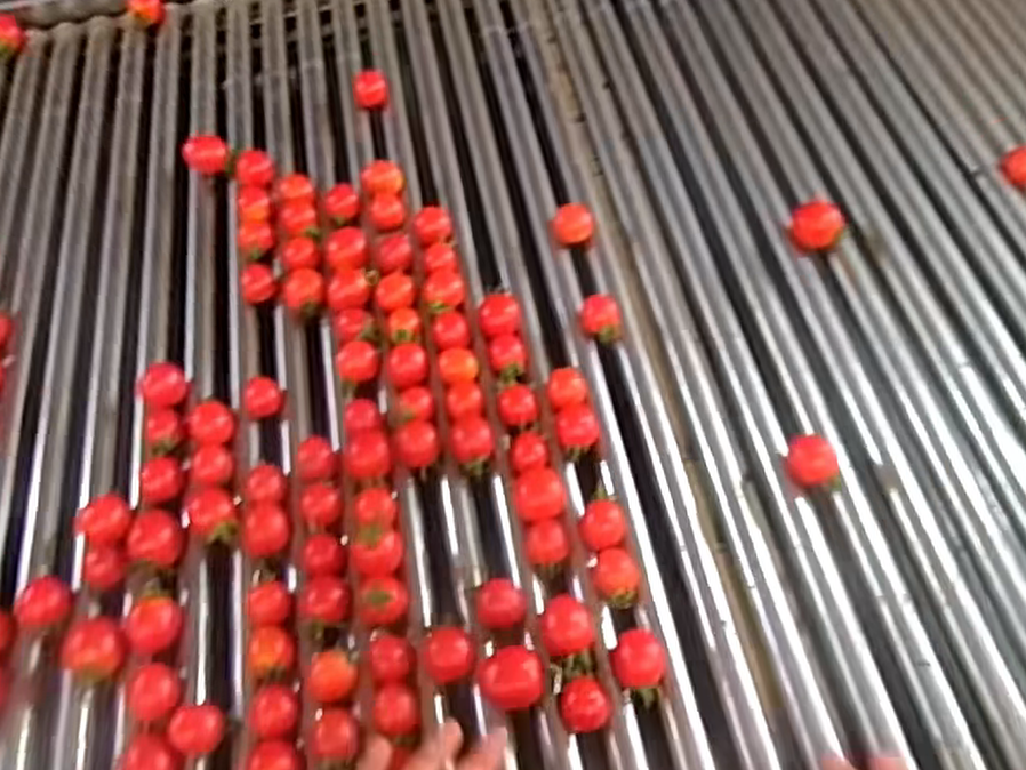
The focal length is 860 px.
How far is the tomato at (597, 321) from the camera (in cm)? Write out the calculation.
Edges: (600, 293), (600, 341)
Real span ≈ 3.2 cm
Apparent span = 341 - 293 = 48 px
Distance = focal length * real span / apparent span = 860 * 3.2 / 48 = 57.3 cm
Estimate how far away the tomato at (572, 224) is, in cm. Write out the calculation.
Edges: (550, 224), (594, 224)
Real span ≈ 3.1 cm
Apparent span = 594 - 550 = 44 px
Distance = focal length * real span / apparent span = 860 * 3.1 / 44 = 60.6 cm
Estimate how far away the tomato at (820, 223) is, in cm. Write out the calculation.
Edges: (787, 225), (845, 225)
Real span ≈ 4.0 cm
Apparent span = 845 - 787 = 58 px
Distance = focal length * real span / apparent span = 860 * 4.0 / 58 = 59.3 cm
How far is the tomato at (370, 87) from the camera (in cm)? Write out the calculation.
Edges: (370, 68), (370, 110)
Real span ≈ 3.4 cm
Apparent span = 110 - 68 = 42 px
Distance = focal length * real span / apparent span = 860 * 3.4 / 42 = 69.6 cm
